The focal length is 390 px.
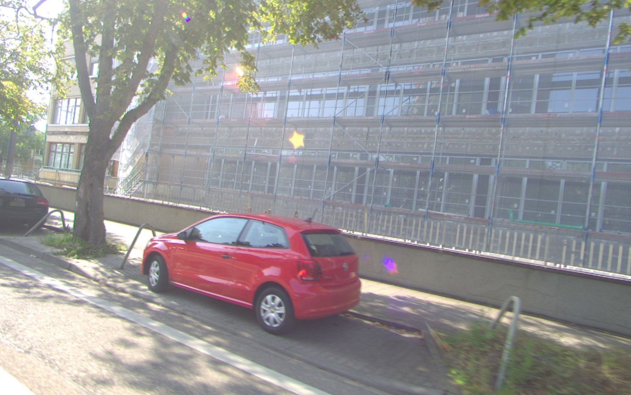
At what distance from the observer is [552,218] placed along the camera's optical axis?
534 inches

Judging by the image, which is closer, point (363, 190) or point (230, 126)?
point (363, 190)

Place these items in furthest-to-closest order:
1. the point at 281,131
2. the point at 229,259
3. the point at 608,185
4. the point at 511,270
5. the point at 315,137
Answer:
the point at 281,131 > the point at 315,137 > the point at 608,185 > the point at 511,270 > the point at 229,259

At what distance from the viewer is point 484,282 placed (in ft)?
25.6

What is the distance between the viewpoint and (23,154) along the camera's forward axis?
6002cm

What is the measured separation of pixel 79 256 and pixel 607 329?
9980 millimetres

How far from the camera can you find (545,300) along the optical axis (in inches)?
283

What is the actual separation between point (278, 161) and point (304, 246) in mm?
16043

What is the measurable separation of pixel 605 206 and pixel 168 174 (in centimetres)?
2594

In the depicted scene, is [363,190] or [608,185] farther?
[363,190]

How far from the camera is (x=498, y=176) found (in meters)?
14.7

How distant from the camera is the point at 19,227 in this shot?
37.4ft

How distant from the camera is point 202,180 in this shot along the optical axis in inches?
1039

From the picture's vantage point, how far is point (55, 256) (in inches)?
297

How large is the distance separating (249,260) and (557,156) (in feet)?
47.9

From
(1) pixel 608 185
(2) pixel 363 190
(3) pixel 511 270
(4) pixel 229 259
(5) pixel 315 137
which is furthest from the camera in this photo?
(5) pixel 315 137

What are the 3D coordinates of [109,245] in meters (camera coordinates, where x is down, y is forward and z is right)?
(1.05, 8.91, -4.68)

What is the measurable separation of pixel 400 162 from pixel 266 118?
836 cm

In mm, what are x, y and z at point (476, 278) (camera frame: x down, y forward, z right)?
(1626, 7891, 3368)

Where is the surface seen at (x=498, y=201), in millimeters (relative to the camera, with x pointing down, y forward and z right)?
(133, 15398, 7416)

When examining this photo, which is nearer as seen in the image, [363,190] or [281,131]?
[363,190]

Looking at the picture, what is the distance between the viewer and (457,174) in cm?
1549

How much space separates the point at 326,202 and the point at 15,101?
13.6m
